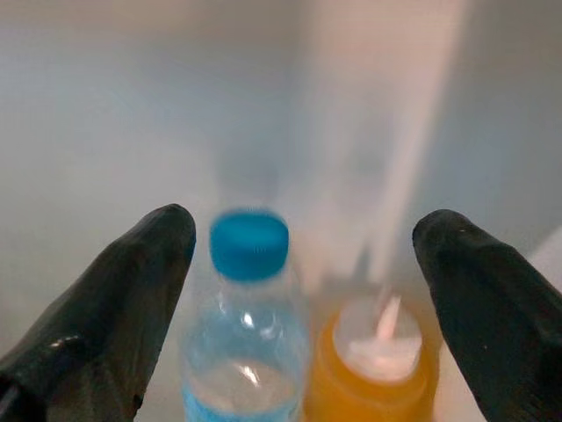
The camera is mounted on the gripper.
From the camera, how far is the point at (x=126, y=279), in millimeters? About 65 millimeters.
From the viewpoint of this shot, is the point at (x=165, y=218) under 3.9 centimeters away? No.
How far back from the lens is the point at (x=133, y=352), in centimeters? About 6.5 centimeters.
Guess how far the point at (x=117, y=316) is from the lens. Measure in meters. About 0.060 meters.
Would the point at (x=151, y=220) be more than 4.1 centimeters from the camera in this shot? Yes.
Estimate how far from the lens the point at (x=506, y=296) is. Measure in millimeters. About 65 millimeters.
